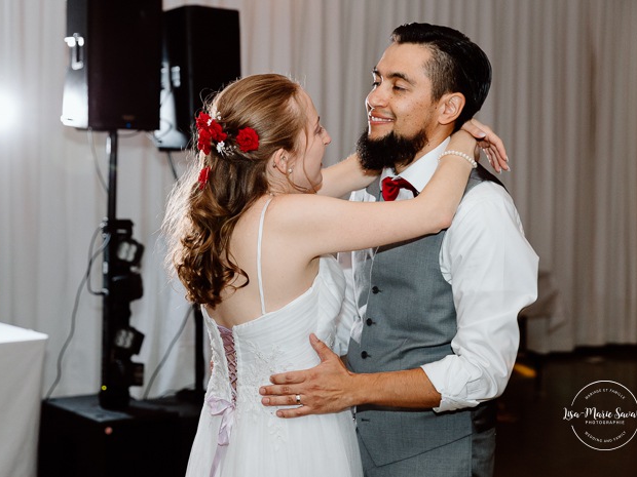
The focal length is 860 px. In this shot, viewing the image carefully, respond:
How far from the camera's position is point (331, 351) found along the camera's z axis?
1920mm

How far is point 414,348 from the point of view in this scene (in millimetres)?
1937

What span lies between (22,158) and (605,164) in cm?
524

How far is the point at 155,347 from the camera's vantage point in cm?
549

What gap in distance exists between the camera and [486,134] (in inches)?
81.2

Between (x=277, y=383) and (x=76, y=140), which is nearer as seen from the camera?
(x=277, y=383)

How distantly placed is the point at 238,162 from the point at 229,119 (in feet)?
0.32

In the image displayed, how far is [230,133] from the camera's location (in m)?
1.93

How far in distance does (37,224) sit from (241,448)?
3441mm

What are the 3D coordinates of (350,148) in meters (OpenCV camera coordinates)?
(0.23, -0.66, 6.24)

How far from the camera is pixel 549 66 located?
7.47m

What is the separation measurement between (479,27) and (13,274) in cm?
421

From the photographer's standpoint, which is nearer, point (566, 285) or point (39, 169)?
point (39, 169)

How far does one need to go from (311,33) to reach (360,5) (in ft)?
1.67

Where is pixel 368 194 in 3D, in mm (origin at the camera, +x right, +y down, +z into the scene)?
(134, -119, 2317)

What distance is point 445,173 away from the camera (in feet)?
6.30

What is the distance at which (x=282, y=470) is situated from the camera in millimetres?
1911

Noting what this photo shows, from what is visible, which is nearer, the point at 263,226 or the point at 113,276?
the point at 263,226

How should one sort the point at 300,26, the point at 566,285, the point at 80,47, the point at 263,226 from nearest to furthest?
1. the point at 263,226
2. the point at 80,47
3. the point at 300,26
4. the point at 566,285

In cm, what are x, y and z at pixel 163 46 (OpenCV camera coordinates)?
(-83, -103, 463)

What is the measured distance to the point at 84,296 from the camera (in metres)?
5.13

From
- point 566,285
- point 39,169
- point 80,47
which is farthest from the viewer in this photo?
point 566,285

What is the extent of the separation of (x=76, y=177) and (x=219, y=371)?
3290 millimetres
